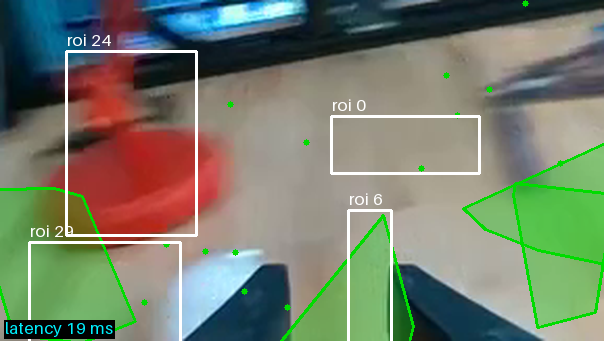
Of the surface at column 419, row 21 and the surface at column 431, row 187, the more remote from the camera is the surface at column 419, row 21.
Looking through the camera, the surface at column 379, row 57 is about 0.699 metres away.
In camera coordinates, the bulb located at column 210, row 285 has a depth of 0.403 metres.
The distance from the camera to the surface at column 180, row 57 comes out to 0.763 metres.
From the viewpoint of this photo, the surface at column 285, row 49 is 0.746 metres away.
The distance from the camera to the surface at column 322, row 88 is 0.650 metres.
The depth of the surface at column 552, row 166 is 0.456 metres.
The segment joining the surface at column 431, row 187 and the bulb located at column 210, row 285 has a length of 0.164 metres.
